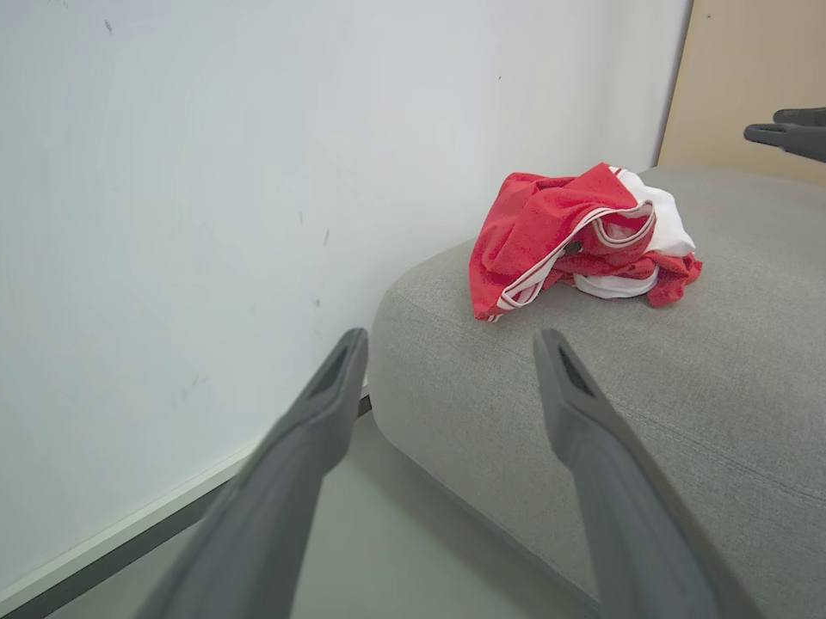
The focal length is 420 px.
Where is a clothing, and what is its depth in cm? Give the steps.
Pixel: (586, 230)
Edge pixels: (474, 248), (684, 230)
Size in pixels = √((684 − 474)² + (248 − 230)²) = 211 px
Physical size ≈ 21.4 cm
Distance from the camera = focal length × physical size / size in pixels = 420 × 21.4 / 211 = 42.6 cm
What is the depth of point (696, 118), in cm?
132.1
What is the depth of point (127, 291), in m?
0.430
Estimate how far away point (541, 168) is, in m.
0.934
